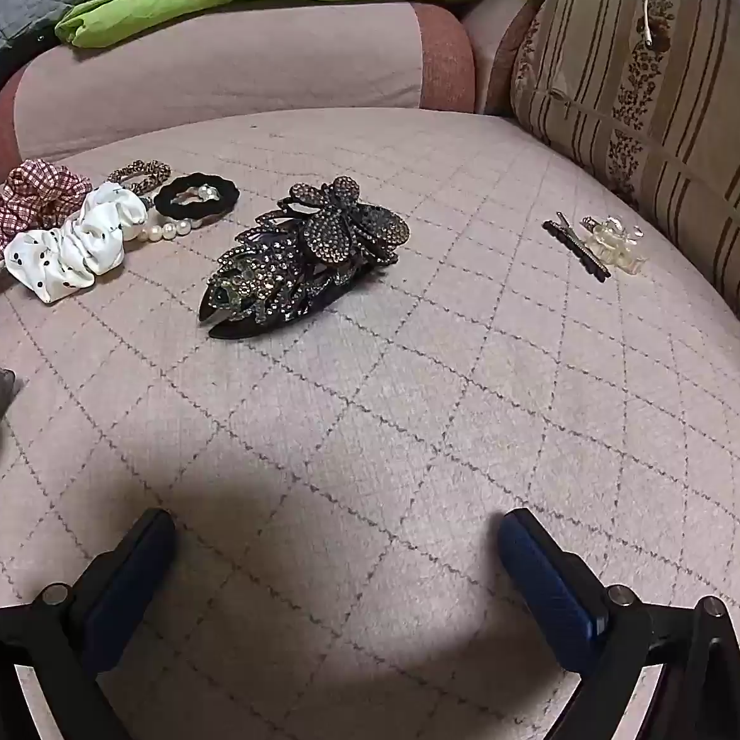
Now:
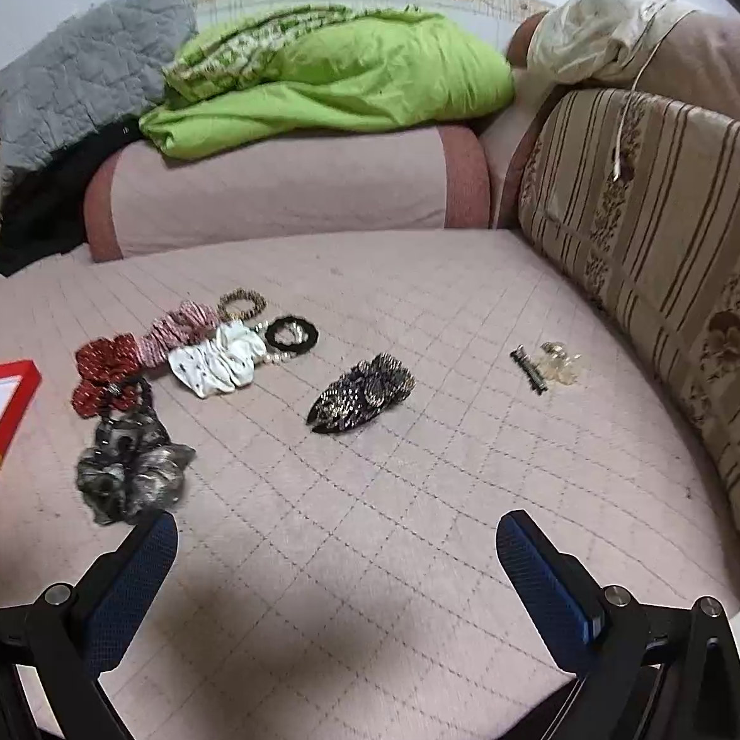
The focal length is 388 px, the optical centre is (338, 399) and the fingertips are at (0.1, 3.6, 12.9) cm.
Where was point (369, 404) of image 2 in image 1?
[317, 263]
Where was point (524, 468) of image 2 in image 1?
[621, 398]
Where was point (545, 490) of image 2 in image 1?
[662, 441]
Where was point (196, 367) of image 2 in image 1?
[39, 255]
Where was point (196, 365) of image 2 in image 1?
[40, 252]
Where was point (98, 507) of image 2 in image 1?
out of view
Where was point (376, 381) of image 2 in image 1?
[330, 220]
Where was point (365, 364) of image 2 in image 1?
[308, 192]
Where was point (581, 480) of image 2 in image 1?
[700, 421]
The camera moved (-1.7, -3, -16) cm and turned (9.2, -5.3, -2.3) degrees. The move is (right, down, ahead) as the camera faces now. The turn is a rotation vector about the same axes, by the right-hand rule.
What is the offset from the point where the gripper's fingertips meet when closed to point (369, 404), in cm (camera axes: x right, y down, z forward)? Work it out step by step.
In image 1: (317, 263)
Lens distortion: small
Without the rotation = (317, 263) rotated by (-9.2, 5.3, 2.3) degrees = (357, 330)
Parallax in y = 330 - 404 = -74 px
Pixels from centre = 330 - 399 = -69 px
Depth = (focal length * move down - pixels from centre * move ahead) / parallax = (388 * (-3) - (-69) * (-16)) / (-74) = (-1164 - 1104) / (-74) = -2268 / (-74) = 30.6 cm
Right of the camera = (x - centre x) * depth / focal length = (369 - 338) * 30.6 / 388 = 2.4 cm
Down from the camera = (y - centre y) * depth / focal length = (404 - 399) * 30.6 / 388 = 0.4 cm
From the fingertips = (right, down, depth) - fingertips = (2.4, 0.4, 30.6) - (0.1, 3.6, 12.9) = (2.3, -3.2, 17.7) cm
Between the fingers? no
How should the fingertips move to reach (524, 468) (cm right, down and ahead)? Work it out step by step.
In image 1: (621, 398)
Lens distortion: too large to triangulate
Depth by eye: about 27.9 cm
Right of the camera: about 14.8 cm
Down from the camera: about 5.4 cm
From the fingertips = (right, down, depth) - fingertips = (14.8, 5.4, 27.9) - (0.1, 3.6, 12.9) = (14.7, 1.8, 15.0) cm
Between the fingers? no
